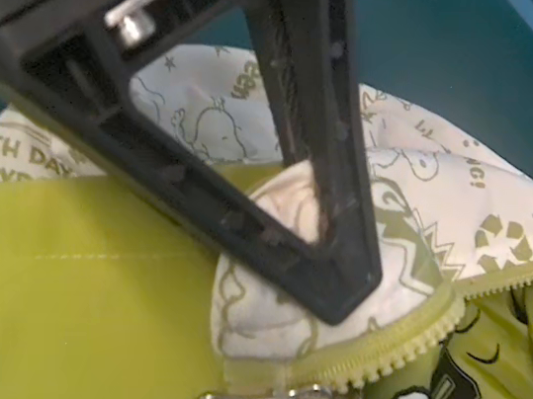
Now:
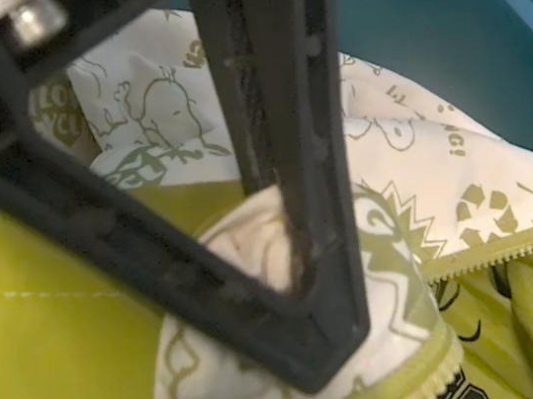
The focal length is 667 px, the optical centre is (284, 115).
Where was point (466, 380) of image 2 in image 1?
[482, 398]
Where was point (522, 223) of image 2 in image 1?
out of view
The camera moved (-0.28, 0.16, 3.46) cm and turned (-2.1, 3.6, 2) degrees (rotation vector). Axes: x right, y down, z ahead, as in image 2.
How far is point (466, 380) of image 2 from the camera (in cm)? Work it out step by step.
Match in image 1: (482, 398)
Lens distortion: small, but non-square pixels can throw off triangulation
Depth by eye ≈ 33.5 cm
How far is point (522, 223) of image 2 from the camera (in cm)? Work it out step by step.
Match in image 1: out of view, so can't triangulate
Depth by eye ≈ 30.2 cm
